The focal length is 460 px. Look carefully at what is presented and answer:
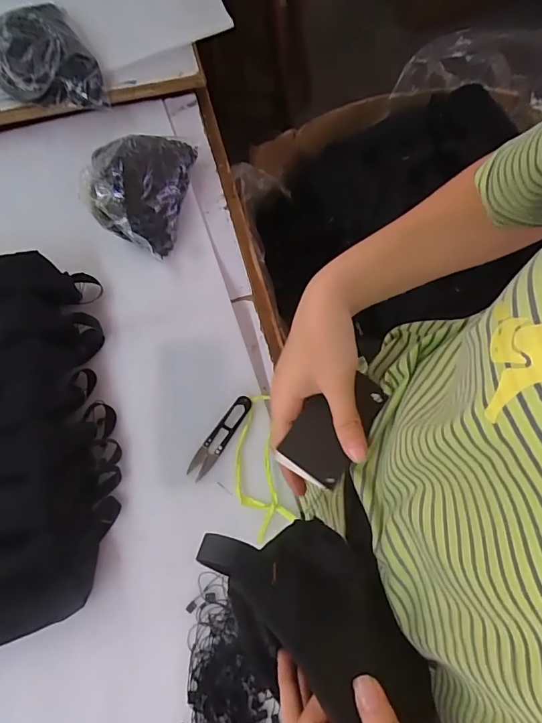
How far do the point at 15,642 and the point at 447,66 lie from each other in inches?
43.57

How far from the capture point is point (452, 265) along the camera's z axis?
359mm

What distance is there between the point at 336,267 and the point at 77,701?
464 millimetres

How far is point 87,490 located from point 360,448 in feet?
0.96

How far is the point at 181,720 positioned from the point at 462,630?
1.093ft

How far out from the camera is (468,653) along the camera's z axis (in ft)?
0.77

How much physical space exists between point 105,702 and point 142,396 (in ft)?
0.97

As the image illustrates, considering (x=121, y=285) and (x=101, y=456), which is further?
(x=121, y=285)

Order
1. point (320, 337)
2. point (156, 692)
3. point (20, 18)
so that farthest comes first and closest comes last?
point (20, 18), point (156, 692), point (320, 337)

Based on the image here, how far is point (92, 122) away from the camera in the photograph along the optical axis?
60.8 cm

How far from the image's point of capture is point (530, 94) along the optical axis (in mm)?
888

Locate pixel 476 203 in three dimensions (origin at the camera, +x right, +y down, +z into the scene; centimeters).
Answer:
(15.1, -11.7, 33.7)

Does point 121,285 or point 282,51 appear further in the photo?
point 282,51

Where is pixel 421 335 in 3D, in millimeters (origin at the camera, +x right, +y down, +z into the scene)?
(129, -23, 392)

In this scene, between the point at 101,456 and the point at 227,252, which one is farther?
the point at 227,252

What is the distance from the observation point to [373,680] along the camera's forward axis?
0.26 meters

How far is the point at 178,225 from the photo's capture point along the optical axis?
1.923 ft

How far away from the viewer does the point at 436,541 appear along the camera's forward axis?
0.25 meters

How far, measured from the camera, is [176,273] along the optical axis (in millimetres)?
577

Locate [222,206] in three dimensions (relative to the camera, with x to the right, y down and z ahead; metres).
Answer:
(-0.065, -0.207, 0.611)

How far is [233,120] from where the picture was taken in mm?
1409

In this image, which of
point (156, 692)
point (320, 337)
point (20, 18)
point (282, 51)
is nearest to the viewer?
point (320, 337)

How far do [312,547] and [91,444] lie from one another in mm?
299
